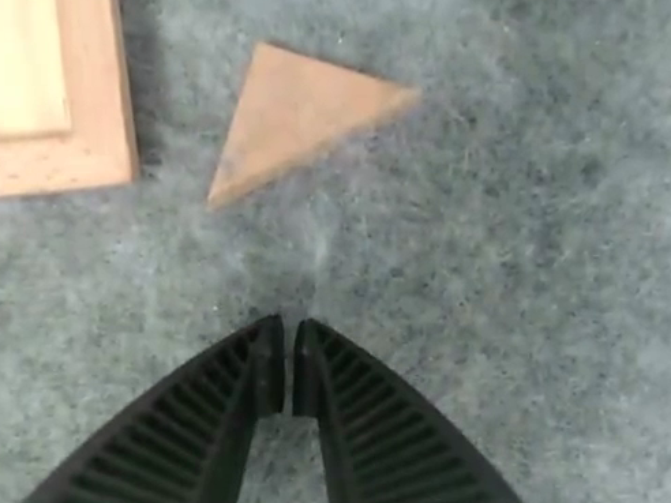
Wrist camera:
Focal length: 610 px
> I'm checking: the spot at (119,368) further than 7cm from the camera?
[1] No
[2] Yes
2
> Quick one: depth of the spot at (539,299)?
[1] 14.0cm
[2] 9.8cm
1
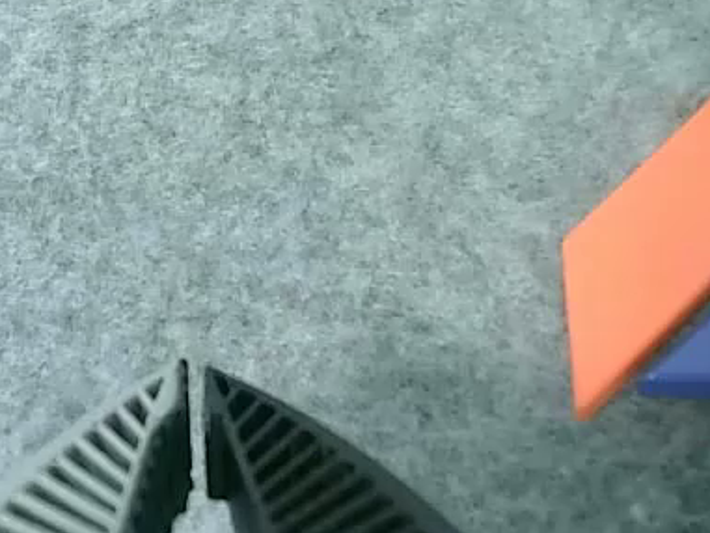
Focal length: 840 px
> I'm checking: the spot at (138,151) further than 11cm from the camera?
[1] No
[2] Yes
2
> Quick one: depth of the spot at (321,327)?
[1] 1.7cm
[2] 3.8cm
[3] 18.2cm
[4] 8.3cm
3
